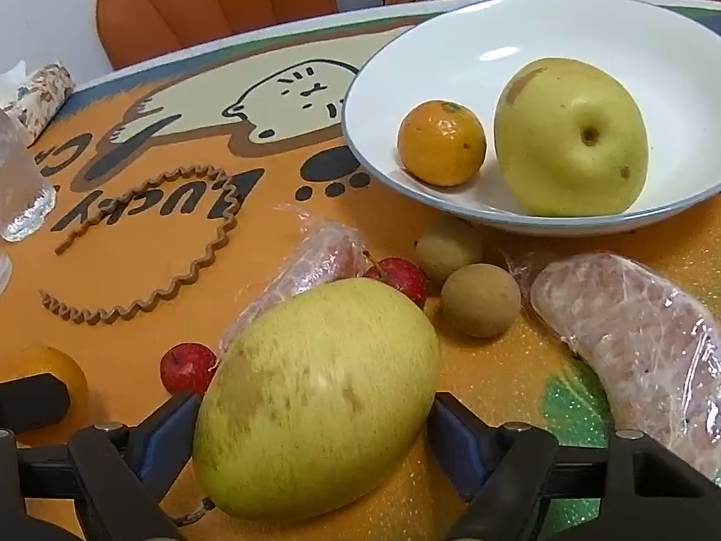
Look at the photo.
### Is the small orange located at (442, 145)'s width under 50 mm?
(A) Yes
(B) No
A

### Which one is more in the foreground, the yellow apple-like fruit located at (571, 135) or the small orange located at (442, 145)?
(A) the small orange
(B) the yellow apple-like fruit
B

### What distance is there between the yellow apple-like fruit located at (571, 135) and the small orange located at (442, 145)?
(A) 37 mm
(B) 216 mm
(C) 66 mm
(D) 120 mm
C

### How far back from the lens is the white plate located at (700, 98)?
(A) 197 mm
(B) 121 mm
A

